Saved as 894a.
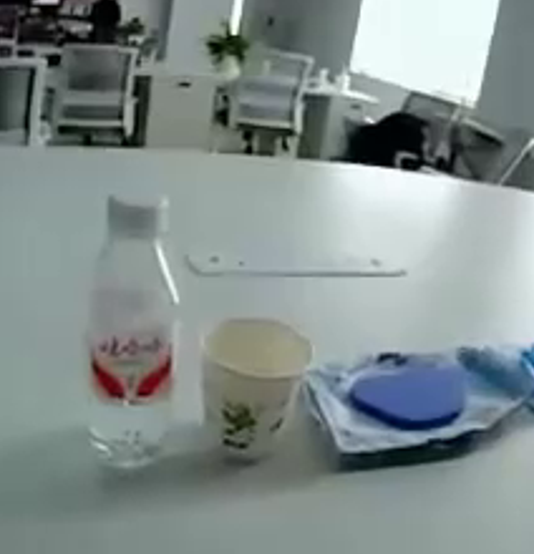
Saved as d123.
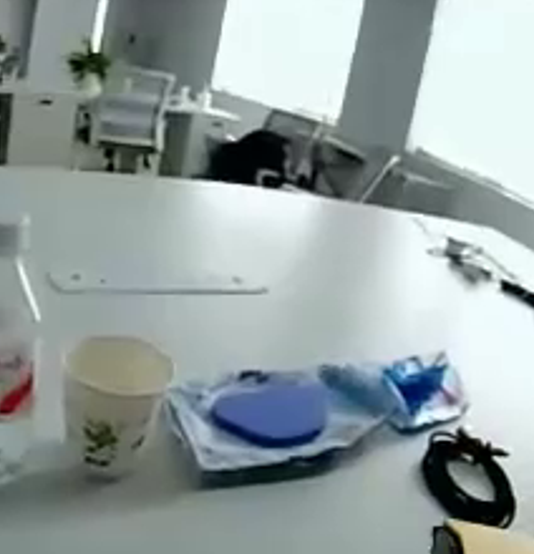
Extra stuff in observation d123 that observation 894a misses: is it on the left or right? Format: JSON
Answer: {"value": "right"}
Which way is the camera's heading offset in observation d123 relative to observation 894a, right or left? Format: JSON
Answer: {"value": "right"}
